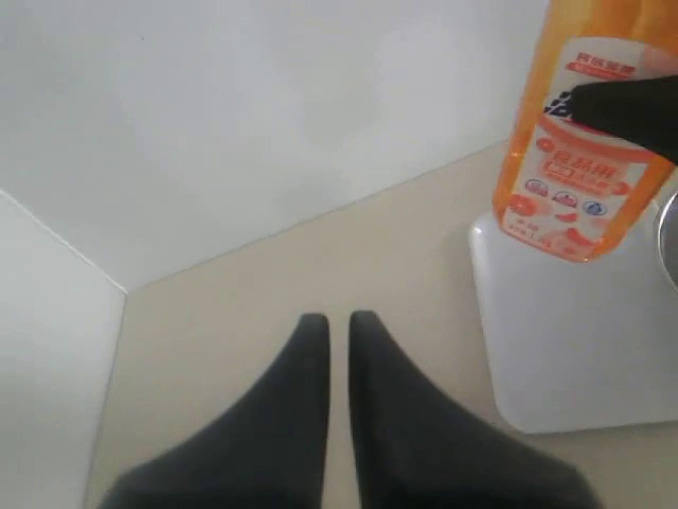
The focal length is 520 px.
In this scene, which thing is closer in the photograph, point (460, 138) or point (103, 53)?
point (103, 53)

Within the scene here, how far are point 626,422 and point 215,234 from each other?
538mm

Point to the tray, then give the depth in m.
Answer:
(572, 339), 0.517 m

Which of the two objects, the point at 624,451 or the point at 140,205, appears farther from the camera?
the point at 140,205

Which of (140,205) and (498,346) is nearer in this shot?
(498,346)

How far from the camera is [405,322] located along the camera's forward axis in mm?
599

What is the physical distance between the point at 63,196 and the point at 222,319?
253 millimetres

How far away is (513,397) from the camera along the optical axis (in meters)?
0.504

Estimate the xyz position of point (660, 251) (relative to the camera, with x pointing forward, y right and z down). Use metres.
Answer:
(0.464, 0.285, 0.018)

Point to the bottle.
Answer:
[577, 159]

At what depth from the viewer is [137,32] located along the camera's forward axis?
0.509m

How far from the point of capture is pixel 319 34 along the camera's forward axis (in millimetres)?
538

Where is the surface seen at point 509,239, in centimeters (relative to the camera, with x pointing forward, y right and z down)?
(61.7, 20.3, 1.0)

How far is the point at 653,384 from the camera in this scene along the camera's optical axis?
466mm

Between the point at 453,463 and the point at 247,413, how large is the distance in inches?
1.16

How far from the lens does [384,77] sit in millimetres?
589

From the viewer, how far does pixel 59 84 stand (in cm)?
54.0

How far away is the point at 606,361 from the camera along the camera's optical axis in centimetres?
49.3

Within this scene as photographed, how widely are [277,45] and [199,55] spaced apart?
80 mm
